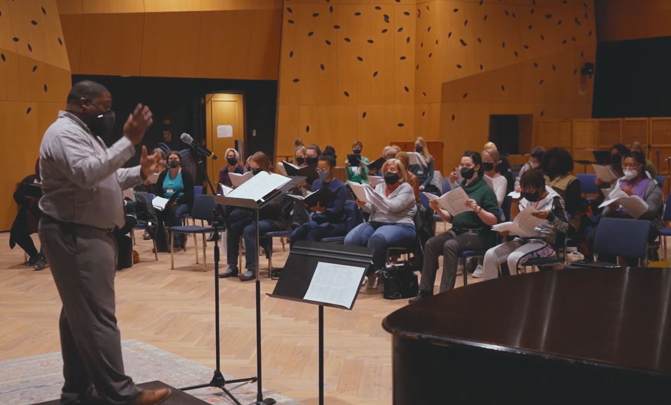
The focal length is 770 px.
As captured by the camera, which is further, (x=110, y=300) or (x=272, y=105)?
(x=272, y=105)

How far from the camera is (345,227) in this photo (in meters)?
7.67

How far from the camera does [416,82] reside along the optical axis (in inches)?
619

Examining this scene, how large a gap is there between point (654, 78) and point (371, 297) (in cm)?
1201

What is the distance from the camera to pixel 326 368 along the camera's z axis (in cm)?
484

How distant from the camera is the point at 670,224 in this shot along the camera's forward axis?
11027 mm

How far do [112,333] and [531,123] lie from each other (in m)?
14.0

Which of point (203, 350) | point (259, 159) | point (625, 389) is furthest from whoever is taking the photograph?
point (259, 159)

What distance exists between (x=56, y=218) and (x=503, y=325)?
78.2 inches

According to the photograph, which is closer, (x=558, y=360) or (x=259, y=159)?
(x=558, y=360)

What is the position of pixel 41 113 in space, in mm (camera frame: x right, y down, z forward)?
(-4769, -1438, 12501)

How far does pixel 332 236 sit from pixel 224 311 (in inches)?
62.0

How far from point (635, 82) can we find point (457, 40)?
14.6ft

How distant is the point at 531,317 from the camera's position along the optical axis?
329 cm

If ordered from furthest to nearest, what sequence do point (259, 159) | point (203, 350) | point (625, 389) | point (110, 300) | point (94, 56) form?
point (94, 56) > point (259, 159) > point (203, 350) > point (110, 300) > point (625, 389)

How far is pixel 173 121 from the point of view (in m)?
16.5

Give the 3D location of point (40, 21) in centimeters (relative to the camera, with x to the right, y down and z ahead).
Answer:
(-483, -296, 1258)

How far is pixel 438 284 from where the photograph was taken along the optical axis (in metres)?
7.43

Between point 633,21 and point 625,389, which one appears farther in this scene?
point 633,21

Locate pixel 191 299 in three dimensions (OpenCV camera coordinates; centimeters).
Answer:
(-131, 88, 702)

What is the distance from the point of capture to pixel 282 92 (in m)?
15.6

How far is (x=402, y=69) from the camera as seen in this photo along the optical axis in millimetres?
15761

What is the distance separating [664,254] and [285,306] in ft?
15.1
